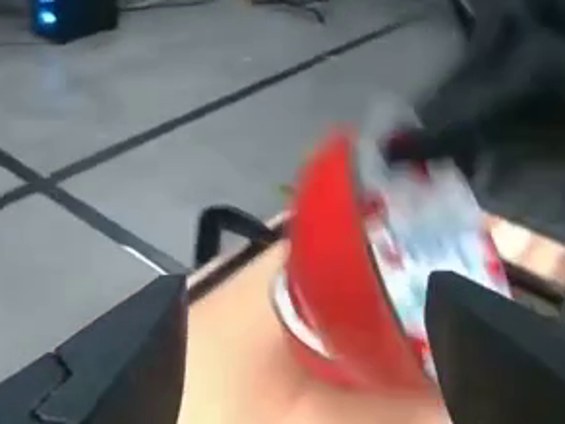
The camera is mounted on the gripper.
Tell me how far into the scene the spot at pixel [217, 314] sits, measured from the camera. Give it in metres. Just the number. 0.452
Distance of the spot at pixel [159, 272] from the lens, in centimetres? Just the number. 201.8
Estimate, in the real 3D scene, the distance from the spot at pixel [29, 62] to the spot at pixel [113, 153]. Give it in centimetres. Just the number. 107.4
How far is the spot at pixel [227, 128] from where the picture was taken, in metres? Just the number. 2.941
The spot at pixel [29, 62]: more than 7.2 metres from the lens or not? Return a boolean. False
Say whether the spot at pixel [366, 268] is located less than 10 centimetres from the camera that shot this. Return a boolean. False
